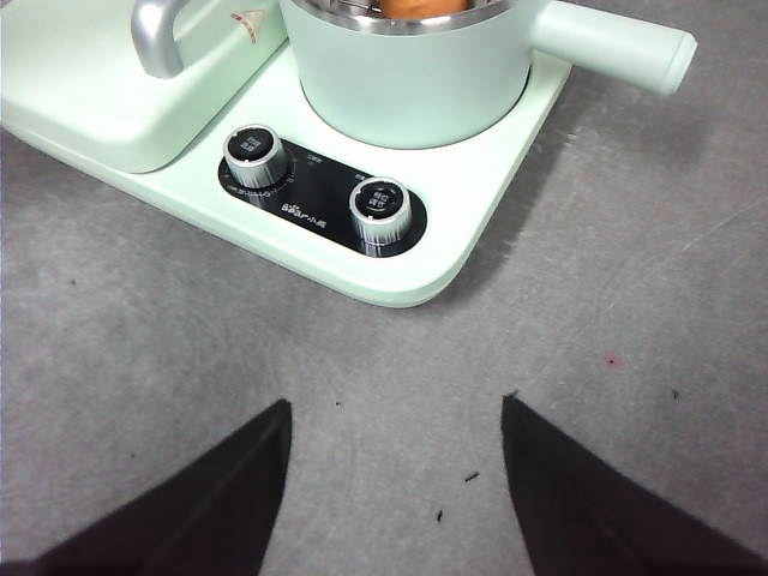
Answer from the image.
What is the two-direction offset between the gripper axis and the lid seen at <81, 93>? No need to be exact.
Left by 19 cm / up by 6 cm.
Would a 20 cm advance of the TCP along its approach vector fall short of the lid seen at <81, 93>?
Yes.
